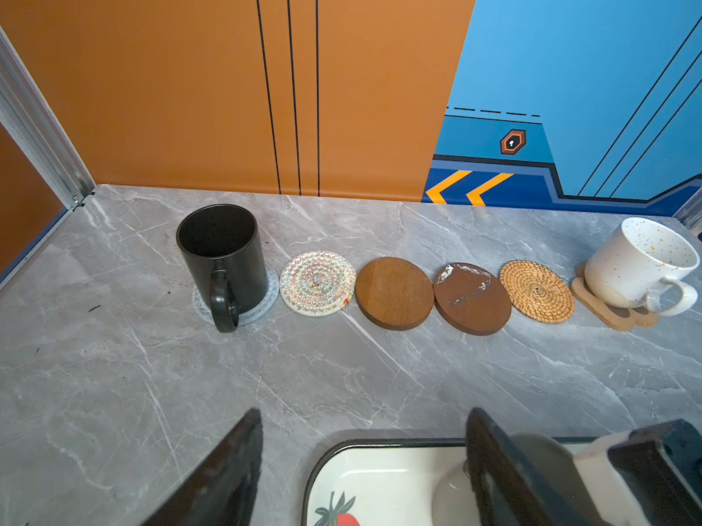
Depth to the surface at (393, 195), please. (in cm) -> The surface at (393, 195) sits about 57 cm away.
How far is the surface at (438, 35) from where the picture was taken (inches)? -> About 15 in from the camera.
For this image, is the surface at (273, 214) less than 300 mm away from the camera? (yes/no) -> no
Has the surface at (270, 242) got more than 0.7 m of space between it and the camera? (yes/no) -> no
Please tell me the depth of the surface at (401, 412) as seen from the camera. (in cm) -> Looks like 31 cm.
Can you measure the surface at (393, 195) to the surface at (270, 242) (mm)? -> About 253 mm apart.
